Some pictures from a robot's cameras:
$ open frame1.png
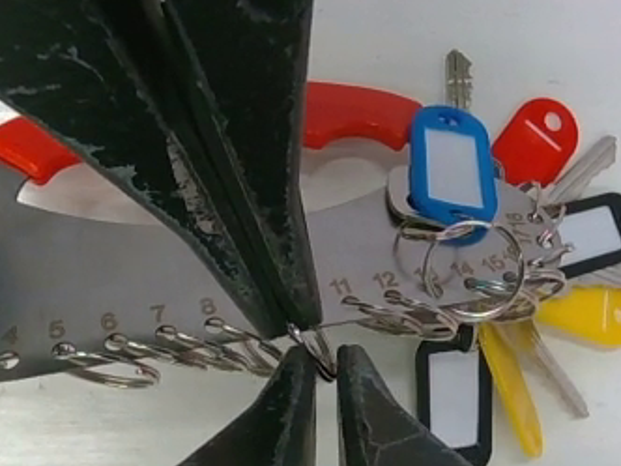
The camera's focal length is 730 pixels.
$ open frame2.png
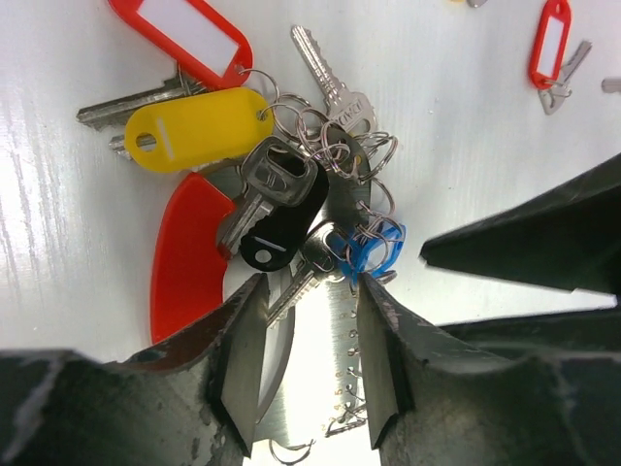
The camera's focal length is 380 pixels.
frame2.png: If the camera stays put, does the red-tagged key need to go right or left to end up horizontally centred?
Right.
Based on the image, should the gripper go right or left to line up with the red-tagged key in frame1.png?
Right.
